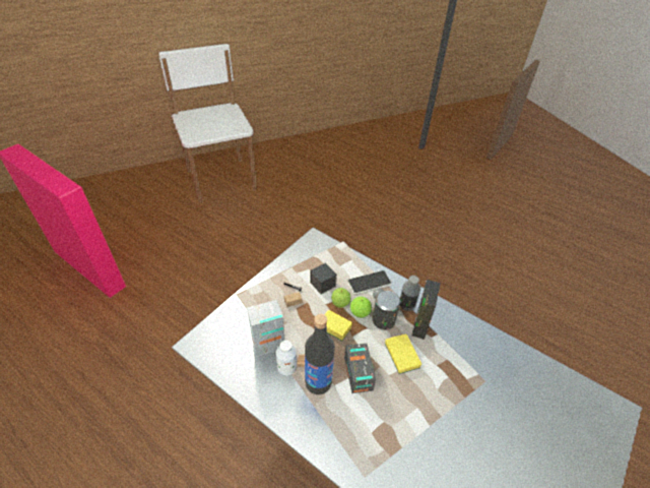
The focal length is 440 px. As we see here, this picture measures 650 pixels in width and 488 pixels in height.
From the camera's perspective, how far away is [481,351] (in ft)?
4.321

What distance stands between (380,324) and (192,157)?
1.849m

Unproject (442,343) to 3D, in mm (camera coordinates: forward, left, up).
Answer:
(1333, -357, -302)

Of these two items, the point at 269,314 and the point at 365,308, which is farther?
the point at 365,308

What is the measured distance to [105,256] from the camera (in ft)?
7.254

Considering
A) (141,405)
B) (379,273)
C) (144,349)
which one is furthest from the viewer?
(144,349)

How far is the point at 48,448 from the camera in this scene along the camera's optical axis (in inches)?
71.17

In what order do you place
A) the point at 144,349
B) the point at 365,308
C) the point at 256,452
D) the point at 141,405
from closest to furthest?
the point at 365,308, the point at 256,452, the point at 141,405, the point at 144,349

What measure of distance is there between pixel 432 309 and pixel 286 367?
0.437m

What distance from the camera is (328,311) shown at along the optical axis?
53.67 inches

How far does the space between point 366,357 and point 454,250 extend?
1.661 metres

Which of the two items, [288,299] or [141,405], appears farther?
[141,405]

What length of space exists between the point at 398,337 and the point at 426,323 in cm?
9.3

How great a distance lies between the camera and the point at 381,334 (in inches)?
53.03

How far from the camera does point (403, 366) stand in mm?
1246

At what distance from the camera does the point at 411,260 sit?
8.624 ft

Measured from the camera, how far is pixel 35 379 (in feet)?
6.628

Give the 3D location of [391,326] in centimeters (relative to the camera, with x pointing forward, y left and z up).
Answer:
(135.1, -20.5, -25.5)

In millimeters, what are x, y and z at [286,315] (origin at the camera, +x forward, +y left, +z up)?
(1387, 121, -227)

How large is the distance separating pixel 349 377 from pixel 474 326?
0.450 meters

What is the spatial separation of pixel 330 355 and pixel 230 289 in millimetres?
1457

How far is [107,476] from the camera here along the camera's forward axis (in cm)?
174.1
